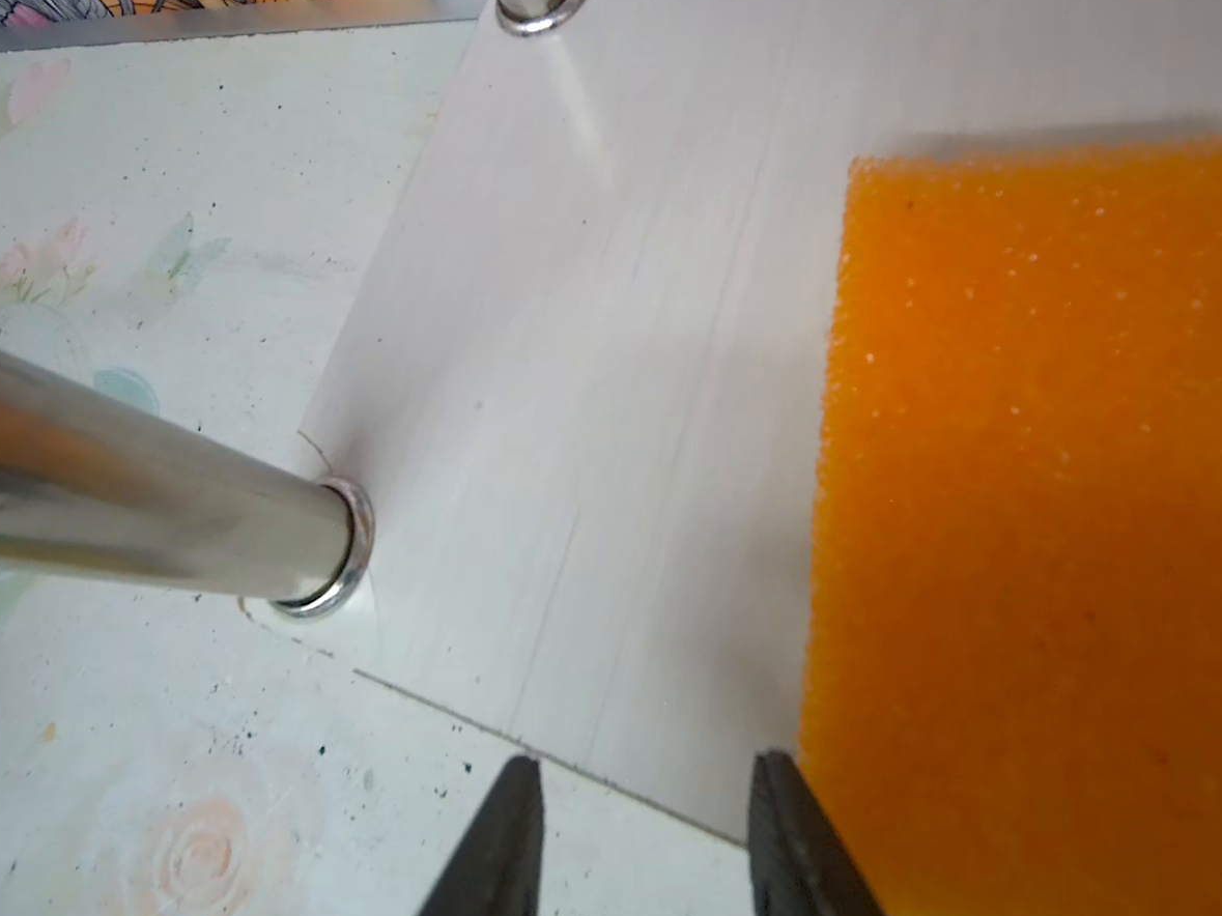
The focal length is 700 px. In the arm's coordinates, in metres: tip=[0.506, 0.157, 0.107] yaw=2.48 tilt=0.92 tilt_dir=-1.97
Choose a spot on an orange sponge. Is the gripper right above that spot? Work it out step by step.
Orange sponge: at (1096, 770)
Spot straight below the gripper: (709, 770)
Offset right in the picture: about 0.058 m
Offset up in the picture: about 0.002 m
Picture right, in the arm's axes = (cos(yaw), sin(yaw)) = (cos(2.48), sin(2.48)) = (-0.789, 0.614)
Picture up, in the arm's axes = (-sin(yaw), cos(yaw)) = (-0.614, -0.789)
Move = offset right * picture right + offset up * picture up = 0.058 * (-0.789, 0.614) + 0.002 * (-0.614, -0.789) = (-0.047, 0.034) m
Goal = tip + move = (0.506, 0.157) + (-0.047, 0.034) = (0.459, 0.191) m
Distance to move = sqrt((-0.047)^2 + 0.034^2) = 0.058 m
Lined up (within 0.02 m)? 0.058 >= 0.02, so no
